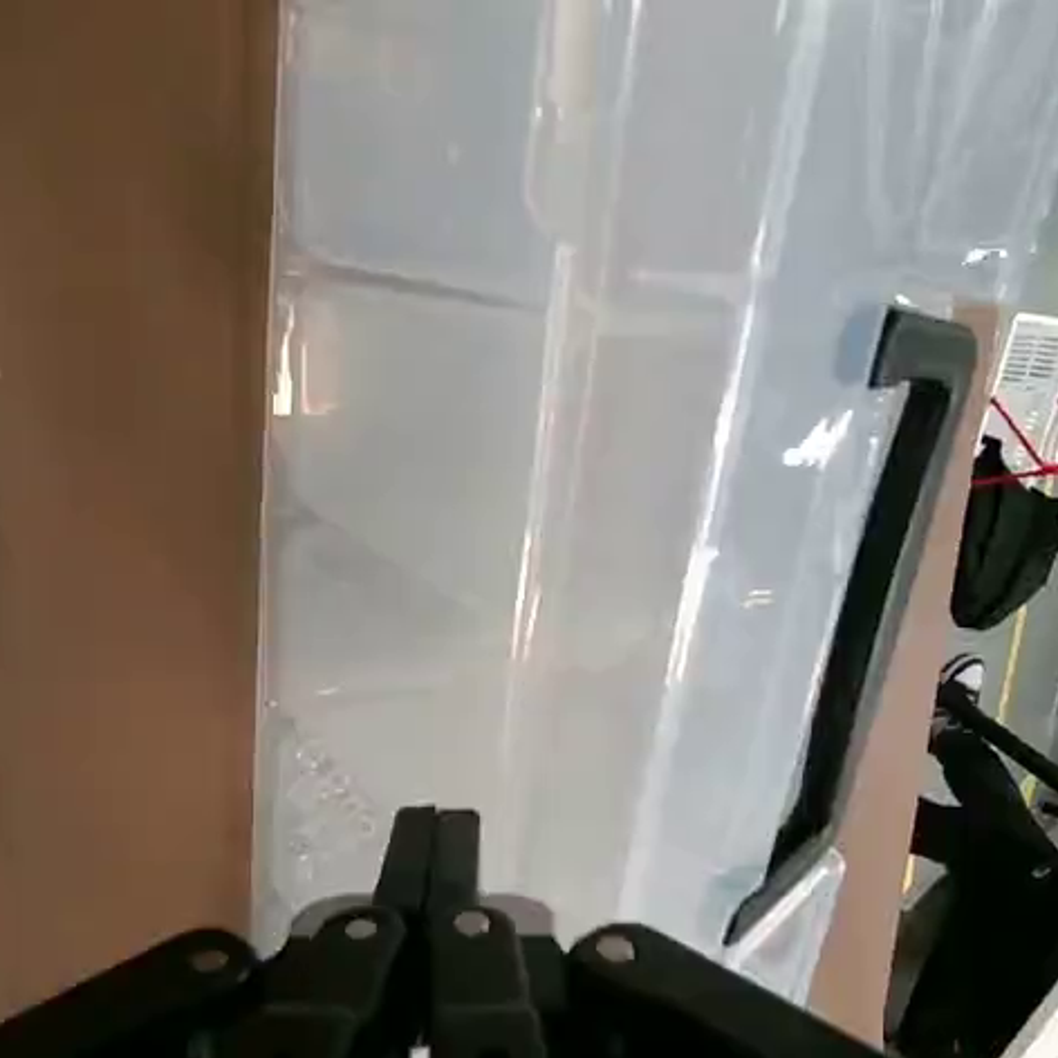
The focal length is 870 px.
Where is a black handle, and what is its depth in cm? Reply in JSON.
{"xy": [924, 353], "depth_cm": 35.8}
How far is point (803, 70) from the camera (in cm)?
26.8
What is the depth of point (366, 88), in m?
0.196
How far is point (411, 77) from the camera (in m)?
0.200
